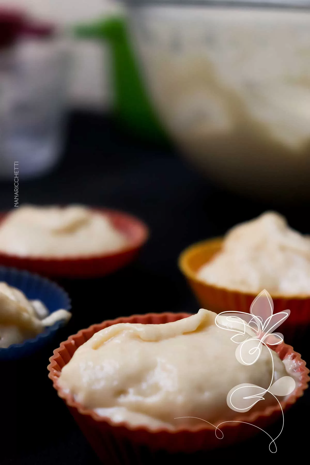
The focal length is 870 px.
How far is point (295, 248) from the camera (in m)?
0.38
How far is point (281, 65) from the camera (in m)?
0.42
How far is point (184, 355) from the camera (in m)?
0.29
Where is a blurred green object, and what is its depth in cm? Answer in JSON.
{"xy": [126, 79], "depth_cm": 63.4}
